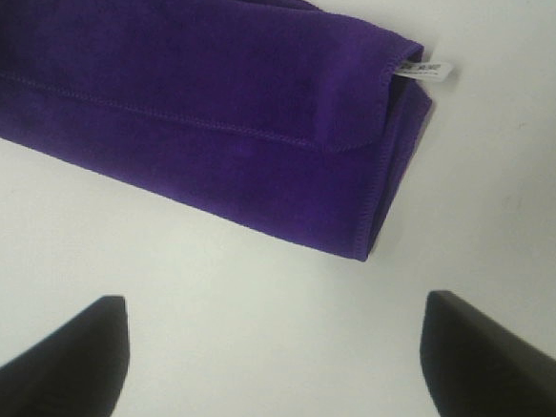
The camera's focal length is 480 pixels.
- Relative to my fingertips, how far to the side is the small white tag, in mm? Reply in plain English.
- 91 mm to the right to line up with the small white tag.
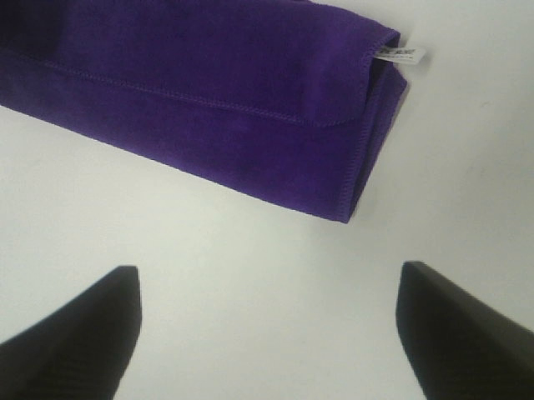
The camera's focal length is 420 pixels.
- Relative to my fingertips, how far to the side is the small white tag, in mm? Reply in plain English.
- 91 mm to the right to line up with the small white tag.
